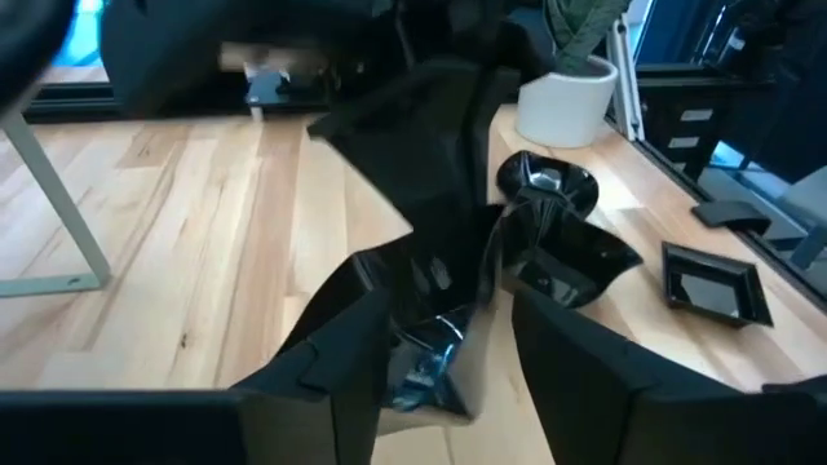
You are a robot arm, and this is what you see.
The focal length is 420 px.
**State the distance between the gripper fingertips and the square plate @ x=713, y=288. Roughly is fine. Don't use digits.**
twenty-six centimetres

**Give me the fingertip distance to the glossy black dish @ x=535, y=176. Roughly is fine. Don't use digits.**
twenty-eight centimetres

